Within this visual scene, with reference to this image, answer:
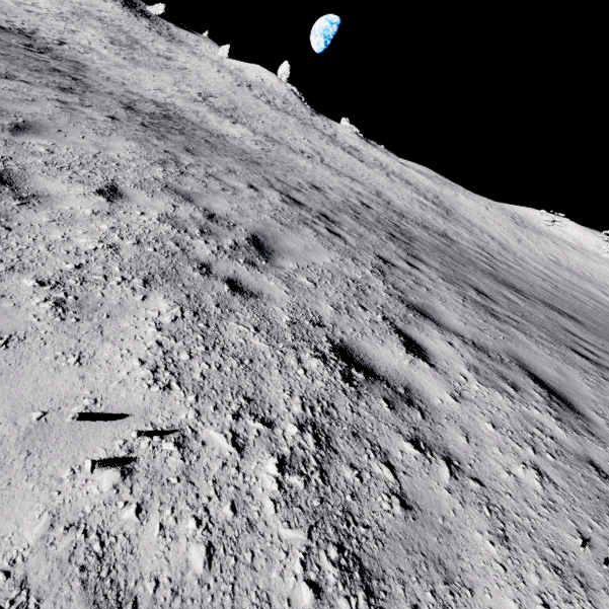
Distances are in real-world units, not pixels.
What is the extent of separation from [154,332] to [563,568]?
9.58ft

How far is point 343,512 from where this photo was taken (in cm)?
167

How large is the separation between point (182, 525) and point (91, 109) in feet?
33.1

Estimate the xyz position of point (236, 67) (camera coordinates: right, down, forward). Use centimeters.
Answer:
(-1107, -3884, 5353)

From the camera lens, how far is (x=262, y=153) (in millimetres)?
16376

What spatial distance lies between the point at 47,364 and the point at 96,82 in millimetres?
16386

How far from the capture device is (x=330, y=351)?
9.56 feet

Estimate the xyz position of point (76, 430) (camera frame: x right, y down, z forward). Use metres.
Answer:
(-1.08, 0.60, 1.54)

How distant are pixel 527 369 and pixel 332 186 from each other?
1385 centimetres

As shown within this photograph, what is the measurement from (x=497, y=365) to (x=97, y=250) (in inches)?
179

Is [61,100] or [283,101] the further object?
[283,101]

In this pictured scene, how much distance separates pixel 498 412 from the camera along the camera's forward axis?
3.06m

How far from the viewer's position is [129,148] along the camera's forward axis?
6.28 meters

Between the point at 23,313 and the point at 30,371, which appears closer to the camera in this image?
the point at 30,371

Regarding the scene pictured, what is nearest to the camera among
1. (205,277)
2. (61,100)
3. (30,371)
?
(30,371)

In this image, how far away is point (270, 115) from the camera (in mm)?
33028

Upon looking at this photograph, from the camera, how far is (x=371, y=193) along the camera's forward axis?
68.6ft

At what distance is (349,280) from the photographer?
4.65 m

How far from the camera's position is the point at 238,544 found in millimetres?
1380

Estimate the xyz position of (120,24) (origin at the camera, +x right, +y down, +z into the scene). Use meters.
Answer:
(-23.44, -35.60, 41.77)

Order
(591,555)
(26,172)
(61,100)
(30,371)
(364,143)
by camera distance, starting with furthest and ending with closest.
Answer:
(364,143), (61,100), (26,172), (591,555), (30,371)

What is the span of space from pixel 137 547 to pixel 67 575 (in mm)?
217
